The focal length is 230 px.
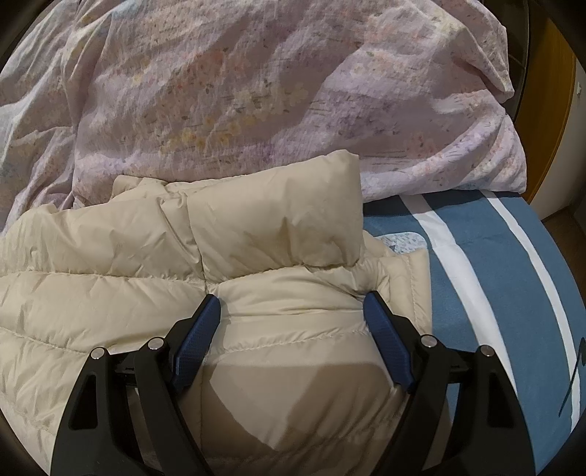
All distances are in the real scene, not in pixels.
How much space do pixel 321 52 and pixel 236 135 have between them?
0.262 ft

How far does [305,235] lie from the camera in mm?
104

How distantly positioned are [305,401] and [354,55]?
0.183 m

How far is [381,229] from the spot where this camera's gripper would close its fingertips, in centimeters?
8.9

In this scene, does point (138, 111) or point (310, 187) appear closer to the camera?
point (310, 187)

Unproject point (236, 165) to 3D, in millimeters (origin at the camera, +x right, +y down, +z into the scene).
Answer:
(-41, -53, 157)

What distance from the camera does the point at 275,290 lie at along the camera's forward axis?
11.0 cm

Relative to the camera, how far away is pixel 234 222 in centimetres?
10.4

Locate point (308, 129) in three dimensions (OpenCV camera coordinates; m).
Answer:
(0.011, -0.073, 0.139)

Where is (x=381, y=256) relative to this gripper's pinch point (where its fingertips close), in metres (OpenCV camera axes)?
(0.053, -0.025, 0.000)

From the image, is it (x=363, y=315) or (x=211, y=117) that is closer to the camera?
(x=363, y=315)

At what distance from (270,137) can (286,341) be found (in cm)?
12.7

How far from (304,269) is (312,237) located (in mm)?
18

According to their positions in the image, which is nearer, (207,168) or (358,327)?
(358,327)

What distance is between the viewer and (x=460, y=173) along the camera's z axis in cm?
15.9

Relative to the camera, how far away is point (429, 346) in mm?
65

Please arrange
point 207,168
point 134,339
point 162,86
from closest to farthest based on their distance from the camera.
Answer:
point 134,339 < point 162,86 < point 207,168

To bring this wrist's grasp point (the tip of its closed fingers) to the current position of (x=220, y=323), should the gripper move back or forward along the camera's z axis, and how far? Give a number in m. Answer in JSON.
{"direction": "back", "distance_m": 0.023}

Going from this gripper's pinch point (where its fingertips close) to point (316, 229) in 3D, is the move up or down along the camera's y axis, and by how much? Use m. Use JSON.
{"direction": "up", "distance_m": 0.040}

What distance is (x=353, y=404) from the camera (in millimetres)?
73

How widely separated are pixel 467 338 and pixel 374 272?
90mm

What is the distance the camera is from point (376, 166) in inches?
6.02

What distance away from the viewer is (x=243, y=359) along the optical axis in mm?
90

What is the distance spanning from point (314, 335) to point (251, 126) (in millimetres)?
132

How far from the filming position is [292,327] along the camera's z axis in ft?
0.328

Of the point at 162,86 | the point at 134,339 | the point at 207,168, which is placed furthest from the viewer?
the point at 207,168

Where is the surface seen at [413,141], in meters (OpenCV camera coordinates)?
(0.088, -0.070, 0.138)
